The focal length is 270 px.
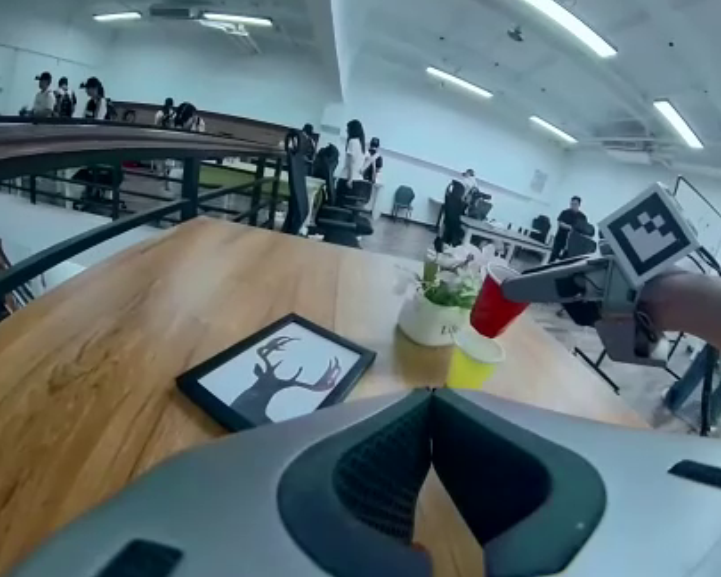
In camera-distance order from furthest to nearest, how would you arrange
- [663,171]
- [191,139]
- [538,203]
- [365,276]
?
[538,203] > [663,171] > [191,139] > [365,276]

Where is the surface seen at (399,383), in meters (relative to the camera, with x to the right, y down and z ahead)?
(0.050, 0.132, 0.362)

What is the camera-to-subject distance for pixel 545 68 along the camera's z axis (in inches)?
107.49

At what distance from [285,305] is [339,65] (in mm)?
3592

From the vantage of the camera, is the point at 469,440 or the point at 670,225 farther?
the point at 670,225

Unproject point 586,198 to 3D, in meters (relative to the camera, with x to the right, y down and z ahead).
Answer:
(4.977, -1.988, 4.442)

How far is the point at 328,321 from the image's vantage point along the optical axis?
18.48 inches

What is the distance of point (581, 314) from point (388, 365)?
267 millimetres

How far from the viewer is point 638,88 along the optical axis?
6.352ft

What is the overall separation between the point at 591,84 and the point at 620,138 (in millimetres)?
1575

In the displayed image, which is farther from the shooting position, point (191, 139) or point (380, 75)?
point (380, 75)

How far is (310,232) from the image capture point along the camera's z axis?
6.651 ft

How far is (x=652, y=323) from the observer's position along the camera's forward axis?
0.15 meters

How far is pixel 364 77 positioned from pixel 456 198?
149.33 inches

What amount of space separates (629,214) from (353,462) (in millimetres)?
256

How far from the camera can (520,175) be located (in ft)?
16.70

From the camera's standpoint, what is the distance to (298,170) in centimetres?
170.8

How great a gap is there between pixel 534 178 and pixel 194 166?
6611mm

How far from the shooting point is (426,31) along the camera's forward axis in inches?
117.68

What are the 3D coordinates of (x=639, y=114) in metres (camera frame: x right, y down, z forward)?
(4.438, -2.861, 2.351)

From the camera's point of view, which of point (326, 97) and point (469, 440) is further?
point (326, 97)

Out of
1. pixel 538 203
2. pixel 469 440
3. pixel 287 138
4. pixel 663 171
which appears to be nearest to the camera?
pixel 469 440

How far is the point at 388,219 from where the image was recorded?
18.586ft
